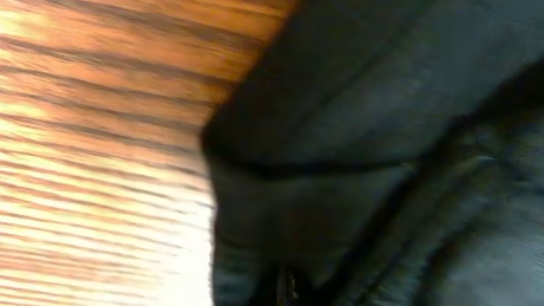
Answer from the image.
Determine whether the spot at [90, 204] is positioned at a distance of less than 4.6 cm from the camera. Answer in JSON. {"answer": false}
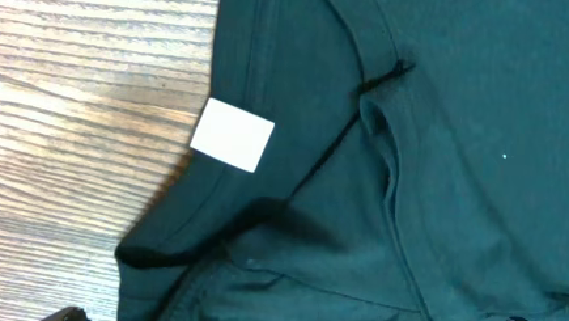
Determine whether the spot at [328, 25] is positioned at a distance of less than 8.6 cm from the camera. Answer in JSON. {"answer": false}
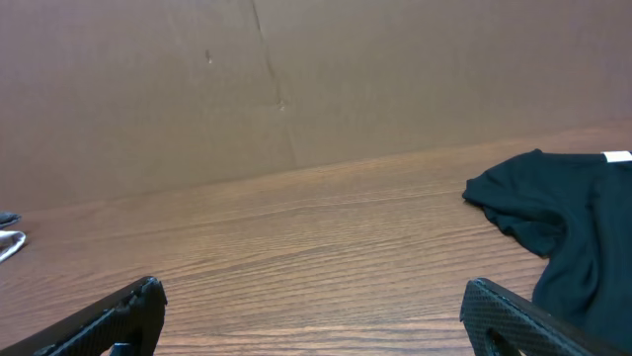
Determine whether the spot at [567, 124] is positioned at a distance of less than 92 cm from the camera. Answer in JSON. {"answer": true}
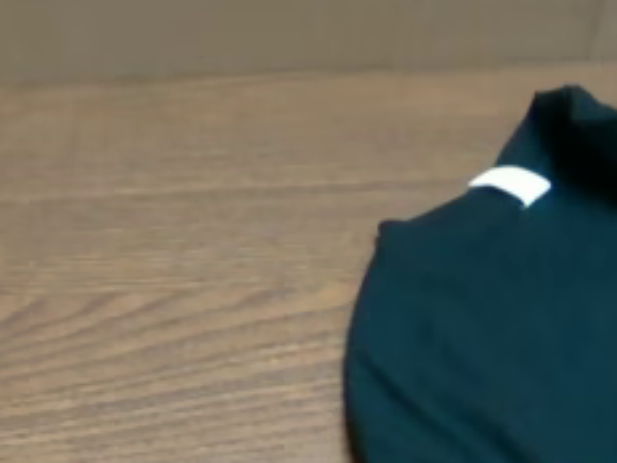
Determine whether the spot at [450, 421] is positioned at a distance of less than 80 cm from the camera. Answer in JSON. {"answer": true}
